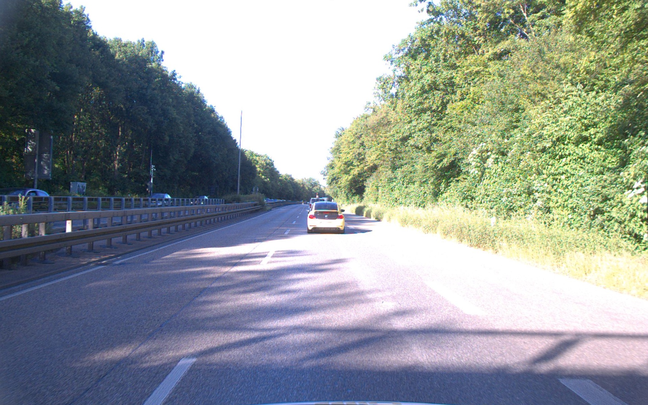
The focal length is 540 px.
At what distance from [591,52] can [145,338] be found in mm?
10559

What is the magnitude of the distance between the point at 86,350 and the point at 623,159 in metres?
14.8

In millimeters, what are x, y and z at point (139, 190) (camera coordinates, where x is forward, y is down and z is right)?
(79652, -1201, -27721)

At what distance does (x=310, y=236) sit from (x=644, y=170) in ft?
44.9

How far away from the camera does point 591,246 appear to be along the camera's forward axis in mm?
12565

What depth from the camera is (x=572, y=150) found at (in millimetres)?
17970

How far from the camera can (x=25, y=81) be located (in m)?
33.1

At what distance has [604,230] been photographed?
14544mm

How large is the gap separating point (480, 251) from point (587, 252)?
5.22 m

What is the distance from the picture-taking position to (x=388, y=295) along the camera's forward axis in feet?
29.5

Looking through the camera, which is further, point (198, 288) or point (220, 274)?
point (220, 274)

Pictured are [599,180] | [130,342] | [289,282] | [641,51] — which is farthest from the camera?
[599,180]

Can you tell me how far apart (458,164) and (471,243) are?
688 inches

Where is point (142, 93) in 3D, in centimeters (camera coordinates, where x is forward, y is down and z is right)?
(6935, -1285, -2372)

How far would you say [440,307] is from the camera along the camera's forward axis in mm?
8018

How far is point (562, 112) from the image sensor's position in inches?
761

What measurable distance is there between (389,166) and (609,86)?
139 feet

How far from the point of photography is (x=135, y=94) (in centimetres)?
6724

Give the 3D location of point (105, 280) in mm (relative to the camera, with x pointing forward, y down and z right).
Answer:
(10360, 1475, -4255)

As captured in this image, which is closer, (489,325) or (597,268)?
(489,325)

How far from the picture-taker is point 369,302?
838 centimetres

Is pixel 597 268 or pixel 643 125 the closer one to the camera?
pixel 597 268

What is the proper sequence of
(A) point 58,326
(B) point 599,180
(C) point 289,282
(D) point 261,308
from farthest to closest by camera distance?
(B) point 599,180 > (C) point 289,282 > (D) point 261,308 > (A) point 58,326
